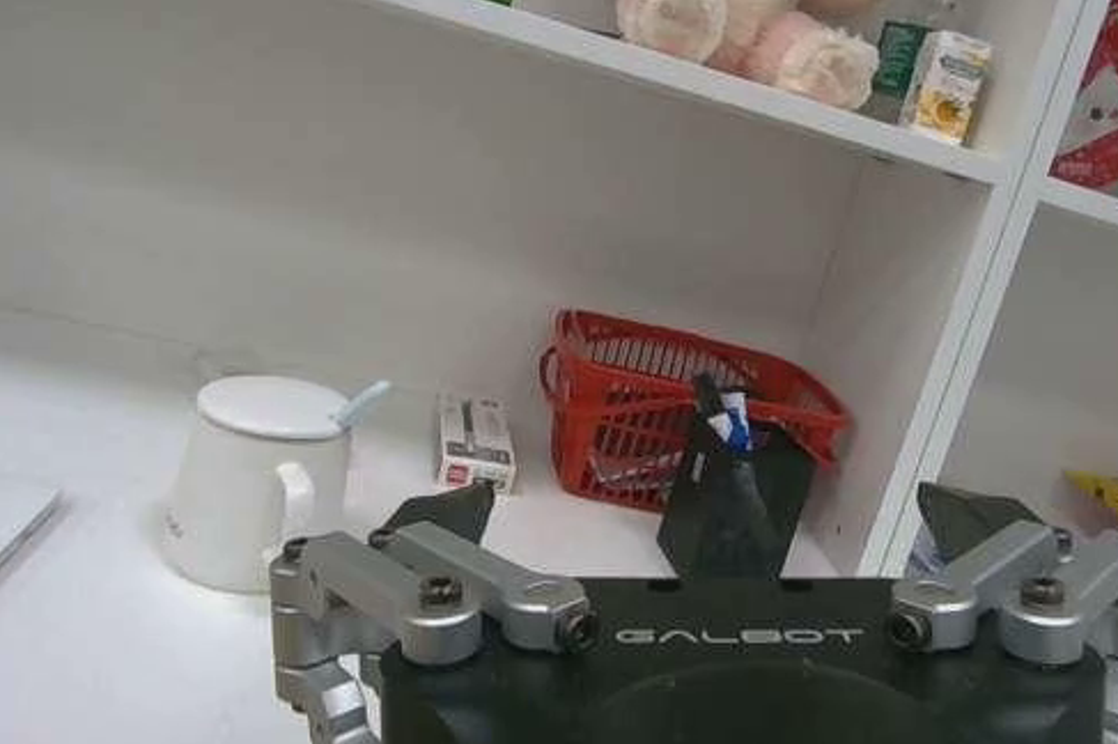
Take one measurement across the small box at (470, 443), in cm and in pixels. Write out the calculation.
Real size ≈ 5.9 cm
Edge pixels: (440, 443), (514, 445)
Size in pixels = √((514 − 440)² + (445 − 443)²) = 74 px
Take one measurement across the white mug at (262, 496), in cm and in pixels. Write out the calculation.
Real size ≈ 11.9 cm
Edge pixels: (235, 593), (295, 380)
Size in pixels = √((295 − 235)² + (593 − 380)²) = 221 px
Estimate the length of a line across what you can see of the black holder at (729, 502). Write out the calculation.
Real size ≈ 9.3 cm
Edge pixels: (674, 486), (797, 522)
Size in pixels = √((797 − 674)² + (522 − 486)²) = 128 px
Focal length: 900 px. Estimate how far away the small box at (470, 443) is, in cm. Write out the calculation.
Distance = focal length × real size ÷ size in pixels = 900 × 5.9 ÷ 74 = 71.8 cm
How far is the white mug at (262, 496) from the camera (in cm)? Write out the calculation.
Distance = focal length × real size ÷ size in pixels = 900 × 11.9 ÷ 221 = 48.5 cm
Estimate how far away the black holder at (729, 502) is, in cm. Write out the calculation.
Distance = focal length × real size ÷ size in pixels = 900 × 9.3 ÷ 128 = 65.4 cm
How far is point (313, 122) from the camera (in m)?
0.771
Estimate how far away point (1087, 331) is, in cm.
96.2
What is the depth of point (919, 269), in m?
0.717
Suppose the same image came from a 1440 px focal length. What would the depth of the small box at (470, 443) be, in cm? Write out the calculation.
Distance = focal length × real size ÷ size in pixels = 1440 × 5.9 ÷ 74 = 114.8 cm
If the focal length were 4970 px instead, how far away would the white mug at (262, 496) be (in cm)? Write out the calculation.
Distance = focal length × real size ÷ size in pixels = 4970 × 11.9 ÷ 221 = 267.6 cm
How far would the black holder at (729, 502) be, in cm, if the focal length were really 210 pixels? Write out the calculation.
Distance = focal length × real size ÷ size in pixels = 210 × 9.3 ÷ 128 = 15.3 cm
